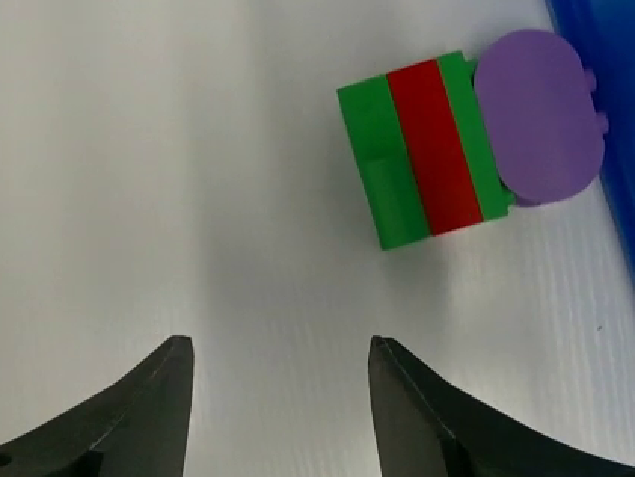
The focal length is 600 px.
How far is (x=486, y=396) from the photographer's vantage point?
24.6cm

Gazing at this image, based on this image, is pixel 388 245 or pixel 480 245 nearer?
pixel 388 245

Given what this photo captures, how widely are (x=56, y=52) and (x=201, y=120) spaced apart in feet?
0.250

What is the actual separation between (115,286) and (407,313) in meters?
0.130

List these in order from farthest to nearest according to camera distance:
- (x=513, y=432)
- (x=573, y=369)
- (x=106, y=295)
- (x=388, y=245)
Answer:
(x=106, y=295), (x=573, y=369), (x=388, y=245), (x=513, y=432)

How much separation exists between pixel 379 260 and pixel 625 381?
0.110m

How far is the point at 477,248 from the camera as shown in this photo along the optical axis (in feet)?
0.814

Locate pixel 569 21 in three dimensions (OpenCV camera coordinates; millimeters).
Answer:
(96, -83, 234)

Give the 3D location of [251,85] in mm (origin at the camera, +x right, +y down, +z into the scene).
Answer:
(-29, -66, 258)

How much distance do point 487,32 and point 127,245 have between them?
7.01 inches

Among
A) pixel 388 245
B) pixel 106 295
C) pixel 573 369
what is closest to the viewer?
pixel 388 245

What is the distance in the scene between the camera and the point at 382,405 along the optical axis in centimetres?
13.1

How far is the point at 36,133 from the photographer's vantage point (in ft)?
0.881

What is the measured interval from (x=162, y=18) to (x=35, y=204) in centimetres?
10.2

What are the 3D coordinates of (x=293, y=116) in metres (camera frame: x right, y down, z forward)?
(-0.011, -0.052, 0.256)

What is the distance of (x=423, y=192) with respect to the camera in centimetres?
22.1

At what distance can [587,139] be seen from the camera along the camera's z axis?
8.53 inches

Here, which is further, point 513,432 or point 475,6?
point 475,6

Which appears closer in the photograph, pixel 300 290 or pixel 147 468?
pixel 147 468

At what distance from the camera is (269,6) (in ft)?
0.847

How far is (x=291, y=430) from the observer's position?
0.254 m

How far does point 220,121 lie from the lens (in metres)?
0.260

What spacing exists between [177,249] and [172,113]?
0.196 ft
